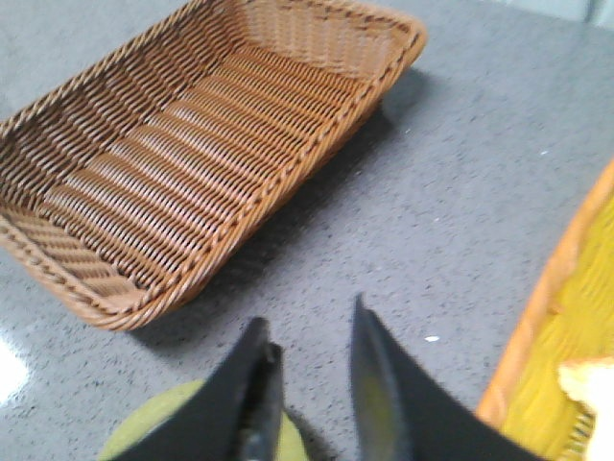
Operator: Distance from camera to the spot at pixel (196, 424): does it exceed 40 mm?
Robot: Yep.
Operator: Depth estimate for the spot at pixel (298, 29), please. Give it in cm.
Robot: 46.8 cm.
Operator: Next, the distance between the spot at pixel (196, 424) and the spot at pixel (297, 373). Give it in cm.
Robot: 23.6 cm.
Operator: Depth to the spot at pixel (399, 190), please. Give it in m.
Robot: 0.381 m.
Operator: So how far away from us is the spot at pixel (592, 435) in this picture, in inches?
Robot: 8.8 in.
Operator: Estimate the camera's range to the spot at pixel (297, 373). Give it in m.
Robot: 0.297 m.
